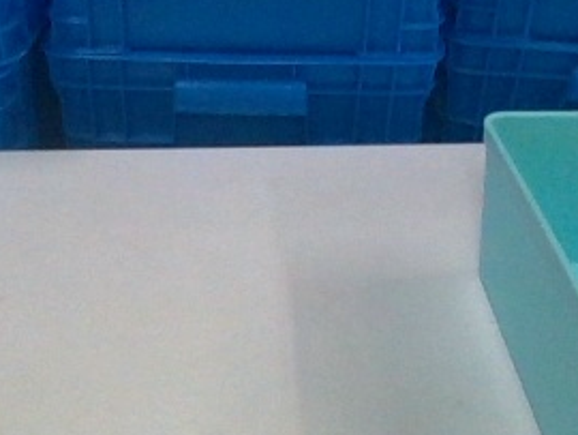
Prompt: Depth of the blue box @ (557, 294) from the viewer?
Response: 373 millimeters.

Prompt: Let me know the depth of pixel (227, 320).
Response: 483 millimeters.

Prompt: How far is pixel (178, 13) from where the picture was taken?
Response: 641 millimeters.

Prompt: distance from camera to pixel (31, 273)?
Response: 515 millimeters.

